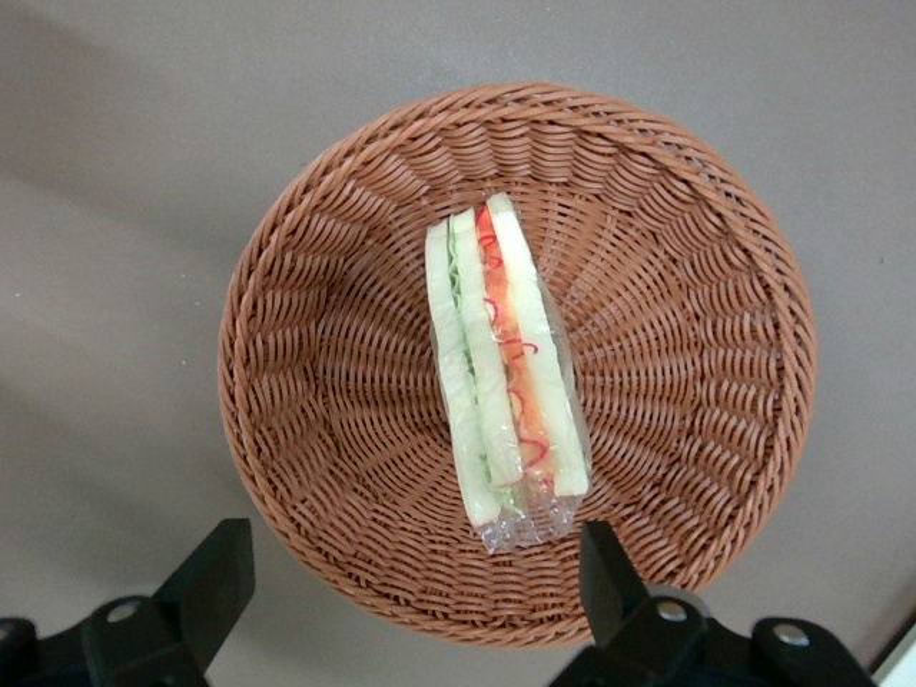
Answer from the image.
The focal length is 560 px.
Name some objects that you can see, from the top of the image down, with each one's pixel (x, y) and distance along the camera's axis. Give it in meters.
1. brown wicker basket: [684, 308], 0.301 m
2. wrapped sandwich: [520, 438], 0.210 m

